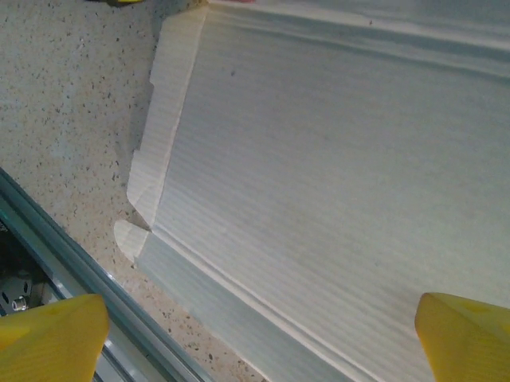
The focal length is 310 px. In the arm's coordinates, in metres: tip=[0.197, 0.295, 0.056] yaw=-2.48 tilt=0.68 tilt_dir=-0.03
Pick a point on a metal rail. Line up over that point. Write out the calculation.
Metal rail: at (56, 255)
Spot straight below the gripper: (320, 270)
Error right in the image ≈ -0.234 m
Error up in the image ≈ -0.023 m, ignoring height (the point only appears above the landing spot because of the viewpoint)
Image right, in the arm's axes = (cos(yaw), sin(yaw)) = (cos(-2.48), sin(-2.48)) = (-0.789, -0.614)
Image up, in the arm's axes = (-sin(yaw), cos(yaw)) = (0.614, -0.789)
Move = error right * image right + error up * image up = -0.234 * (-0.789, -0.614) + (-0.023) * (0.614, -0.789) = (0.171, 0.162) m
Goal = tip + move = (0.197, 0.295) + (0.171, 0.162) = (0.368, 0.457) m
Distance to move = sqrt(0.171^2 + 0.162^2) = 0.236 m
Lined up already (within 0.02 m)? 0.236 >= 0.02, so no
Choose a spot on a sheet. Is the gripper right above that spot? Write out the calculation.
Sheet: at (343, 152)
Spot straight below the gripper: (320, 270)
Error right in the image ≈ 0.010 m
Error up in the image ≈ 0.049 m
Image right, in the arm's axes = (cos(yaw), sin(yaw)) = (cos(-2.48), sin(-2.48)) = (-0.789, -0.614)
Image up, in the arm's axes = (-sin(yaw), cos(yaw)) = (0.614, -0.789)
Move = error right * image right + error up * image up = 0.010 * (-0.789, -0.614) + 0.049 * (0.614, -0.789) = (0.022, -0.045) m
Goal = tip + move = (0.197, 0.295) + (0.022, -0.045) = (0.219, 0.250) m
Distance to move = sqrt(0.022^2 + (-0.045)^2) = 0.050 m
Lined up (within 0.02 m)? 0.050 >= 0.02, so no
